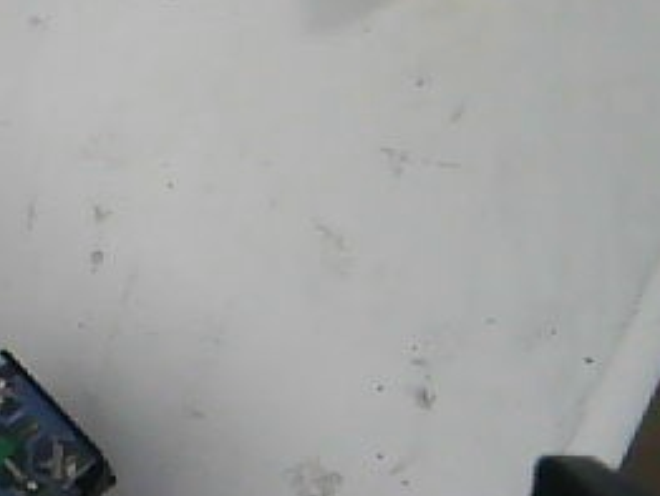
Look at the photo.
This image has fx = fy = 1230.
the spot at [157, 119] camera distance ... 31 centimeters
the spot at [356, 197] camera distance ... 30 centimeters
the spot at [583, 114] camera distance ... 31 centimeters
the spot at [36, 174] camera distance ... 31 centimeters
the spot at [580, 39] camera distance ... 31 centimeters
